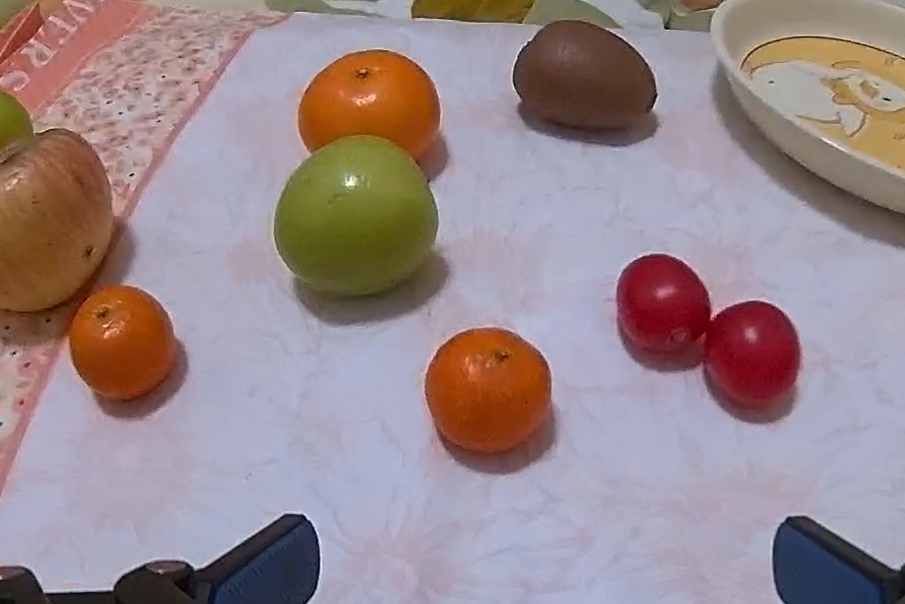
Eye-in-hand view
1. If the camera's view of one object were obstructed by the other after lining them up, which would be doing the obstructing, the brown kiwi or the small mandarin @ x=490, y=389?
the small mandarin
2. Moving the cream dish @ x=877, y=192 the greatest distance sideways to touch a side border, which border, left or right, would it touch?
left
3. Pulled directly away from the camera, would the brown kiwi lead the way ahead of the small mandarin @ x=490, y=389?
yes
